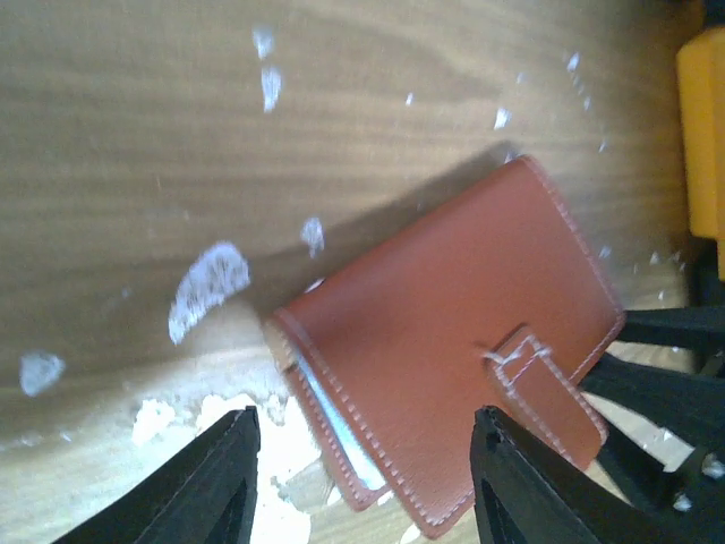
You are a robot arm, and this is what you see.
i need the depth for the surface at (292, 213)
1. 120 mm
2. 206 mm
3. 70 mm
1.
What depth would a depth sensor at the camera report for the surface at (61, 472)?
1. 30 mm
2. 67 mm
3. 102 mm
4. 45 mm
3.
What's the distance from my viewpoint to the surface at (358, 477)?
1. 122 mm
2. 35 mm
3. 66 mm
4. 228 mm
1.
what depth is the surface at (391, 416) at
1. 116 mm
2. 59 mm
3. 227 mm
1.
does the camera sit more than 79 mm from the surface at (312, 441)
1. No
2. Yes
2.
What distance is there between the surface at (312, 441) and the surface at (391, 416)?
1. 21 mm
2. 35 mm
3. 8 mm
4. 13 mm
2.
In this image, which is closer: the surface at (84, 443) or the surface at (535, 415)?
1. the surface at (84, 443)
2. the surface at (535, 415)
1.
